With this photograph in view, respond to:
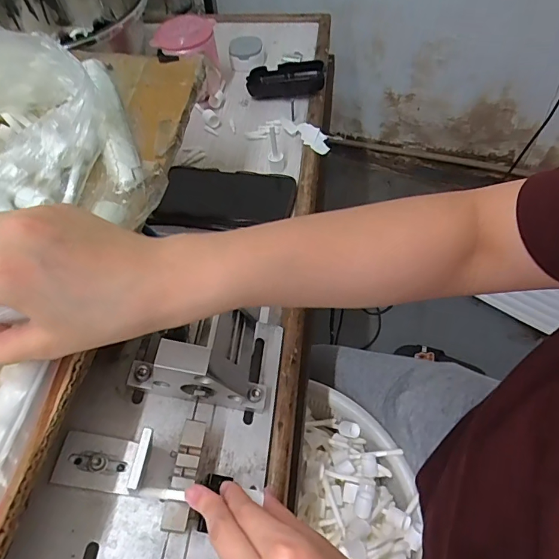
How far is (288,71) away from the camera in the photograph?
0.642m

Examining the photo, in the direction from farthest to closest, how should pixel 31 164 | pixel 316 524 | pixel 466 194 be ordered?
pixel 316 524
pixel 31 164
pixel 466 194

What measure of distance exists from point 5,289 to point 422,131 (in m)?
1.532

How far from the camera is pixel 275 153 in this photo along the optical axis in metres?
0.531

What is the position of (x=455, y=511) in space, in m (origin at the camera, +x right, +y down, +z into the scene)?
(0.135, 0.178, 0.329)

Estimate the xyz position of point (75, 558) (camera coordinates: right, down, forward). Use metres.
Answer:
(-0.134, 0.183, 0.282)

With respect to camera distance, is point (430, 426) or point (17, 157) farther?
point (430, 426)

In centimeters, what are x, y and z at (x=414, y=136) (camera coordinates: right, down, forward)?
(47.7, -50.5, 151.6)

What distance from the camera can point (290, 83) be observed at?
0.645 metres

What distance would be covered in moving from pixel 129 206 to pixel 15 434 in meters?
0.166

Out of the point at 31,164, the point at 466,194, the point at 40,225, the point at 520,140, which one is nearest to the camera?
the point at 40,225

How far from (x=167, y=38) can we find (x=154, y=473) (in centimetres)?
53.6

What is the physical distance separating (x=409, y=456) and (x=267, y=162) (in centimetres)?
38.8

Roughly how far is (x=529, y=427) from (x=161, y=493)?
0.239 m

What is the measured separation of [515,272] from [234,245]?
176 millimetres

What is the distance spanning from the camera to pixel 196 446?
0.303 meters

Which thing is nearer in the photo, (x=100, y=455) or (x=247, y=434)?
(x=100, y=455)

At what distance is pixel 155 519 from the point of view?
0.301m

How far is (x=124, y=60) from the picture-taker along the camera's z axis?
0.424 m

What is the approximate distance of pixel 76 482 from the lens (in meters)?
0.296

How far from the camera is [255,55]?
2.221 feet

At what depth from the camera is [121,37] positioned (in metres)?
0.600

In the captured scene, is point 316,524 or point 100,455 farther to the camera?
point 316,524
